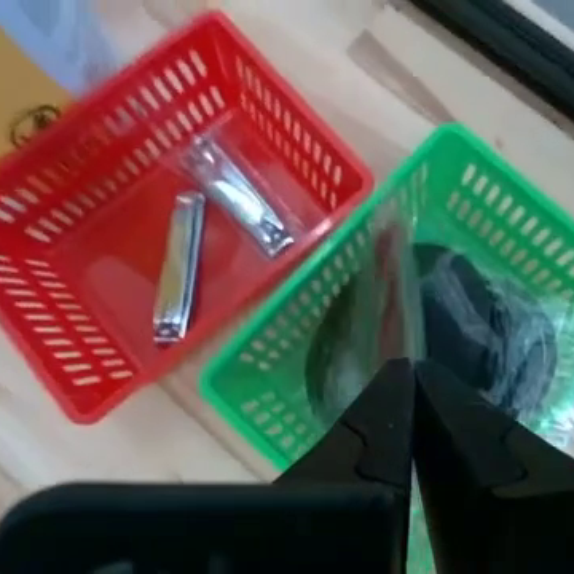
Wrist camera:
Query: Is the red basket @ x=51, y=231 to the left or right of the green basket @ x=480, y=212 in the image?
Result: left
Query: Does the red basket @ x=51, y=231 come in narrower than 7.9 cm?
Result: No
